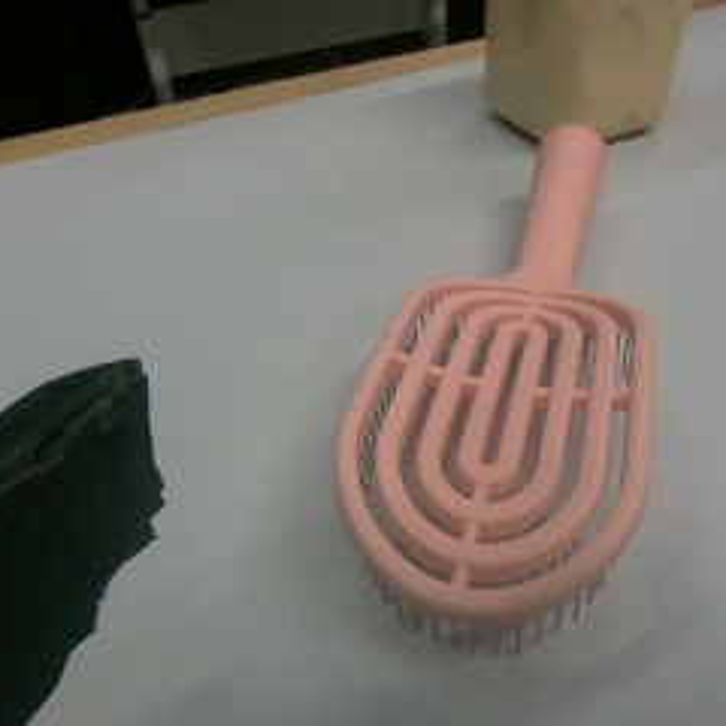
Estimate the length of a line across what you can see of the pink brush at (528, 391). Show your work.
True size ≈ 7.6 cm
Opposite edges: (392, 324), (649, 452)
Size in the image = √((649 − 392)² + (452 − 324)²) = 287 px
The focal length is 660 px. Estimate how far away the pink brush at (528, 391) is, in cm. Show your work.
Distance from the camera = focal length × true size ÷ size in the image = 660 × 7.6 ÷ 287 = 17.5 cm
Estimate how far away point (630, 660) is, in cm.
15.2
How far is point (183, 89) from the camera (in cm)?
163.7
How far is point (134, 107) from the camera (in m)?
1.62
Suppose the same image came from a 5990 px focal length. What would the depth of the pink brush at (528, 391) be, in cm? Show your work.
Distance from the camera = focal length × true size ÷ size in the image = 5990 × 7.6 ÷ 287 = 158.6 cm
